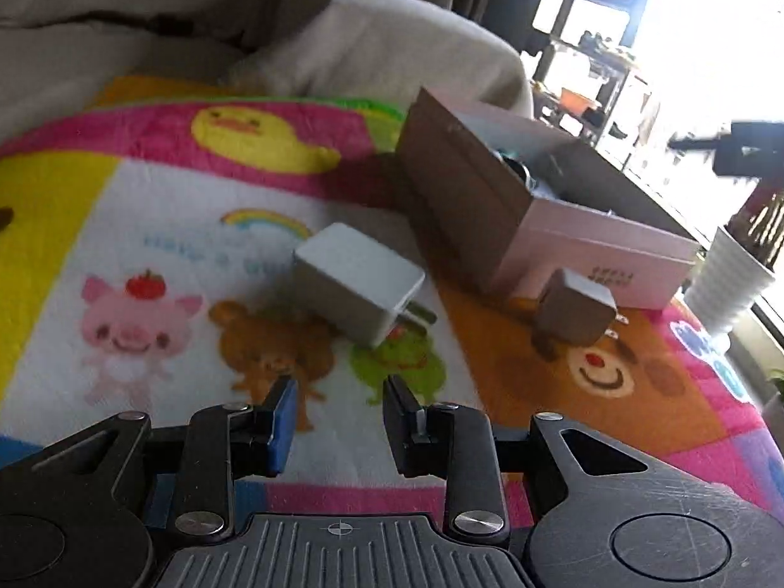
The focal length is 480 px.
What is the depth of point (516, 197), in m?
0.247
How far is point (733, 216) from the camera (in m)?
1.300
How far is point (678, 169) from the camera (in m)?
1.926
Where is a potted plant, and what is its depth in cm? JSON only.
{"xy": [736, 276], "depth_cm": 120.3}
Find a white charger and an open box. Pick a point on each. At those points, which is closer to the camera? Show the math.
White charger: pixel (358, 283), depth ≈ 20.8 cm
Open box: pixel (471, 195), depth ≈ 29.1 cm
Depths: 20.8 < 29.1
Closer: white charger
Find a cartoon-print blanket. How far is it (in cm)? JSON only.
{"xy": [38, 208], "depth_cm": 21.8}
